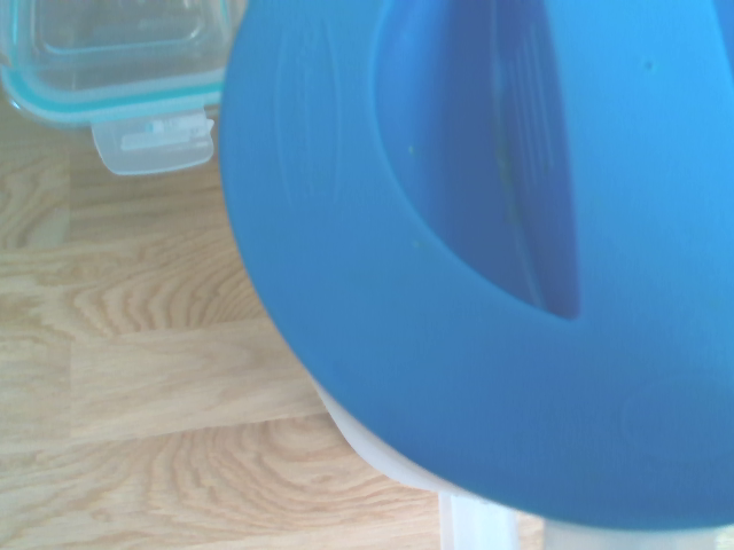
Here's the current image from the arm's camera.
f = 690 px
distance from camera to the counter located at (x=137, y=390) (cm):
33.8
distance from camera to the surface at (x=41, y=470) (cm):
32.6
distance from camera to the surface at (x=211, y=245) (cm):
36.0
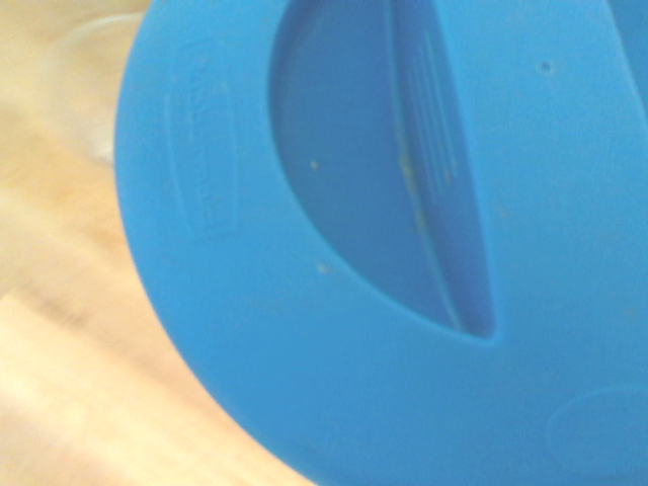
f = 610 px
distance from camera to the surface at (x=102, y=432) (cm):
37.9
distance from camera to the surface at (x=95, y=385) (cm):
38.4
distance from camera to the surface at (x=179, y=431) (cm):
38.5
